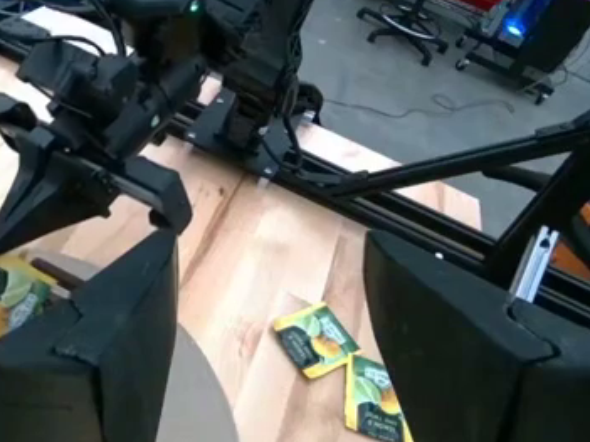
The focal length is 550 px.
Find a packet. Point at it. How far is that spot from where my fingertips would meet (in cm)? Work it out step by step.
Where the fingertips would meet: at (275, 259), depth ≈ 11.0 cm
Packet: at (315, 338), depth ≈ 53.1 cm
Ahead = object depth - fingertip depth = 53.1 - 11.0 = 42.1 cm
Right of the fingertips ≈ 7.8 cm
Down from the fingertips ≈ 15.1 cm
Straight-line distance = √(ahead² + right² + down²) = √(42.1² + 7.8² + 15.1²) = 45.4 cm
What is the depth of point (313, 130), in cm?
84.1
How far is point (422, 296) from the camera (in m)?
0.080
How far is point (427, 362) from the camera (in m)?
0.079
